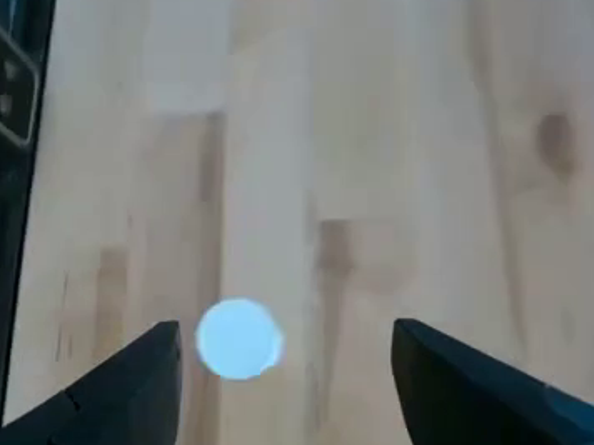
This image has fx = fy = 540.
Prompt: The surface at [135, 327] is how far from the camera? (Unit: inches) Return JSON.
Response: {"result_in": 9.2}

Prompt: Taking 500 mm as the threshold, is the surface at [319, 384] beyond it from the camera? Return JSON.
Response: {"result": false}

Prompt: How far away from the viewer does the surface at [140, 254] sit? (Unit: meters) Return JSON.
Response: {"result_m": 0.244}

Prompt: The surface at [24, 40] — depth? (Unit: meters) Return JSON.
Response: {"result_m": 0.276}

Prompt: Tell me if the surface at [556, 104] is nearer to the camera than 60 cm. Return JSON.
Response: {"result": true}

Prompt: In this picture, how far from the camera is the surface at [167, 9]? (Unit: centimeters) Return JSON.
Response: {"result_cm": 28.7}

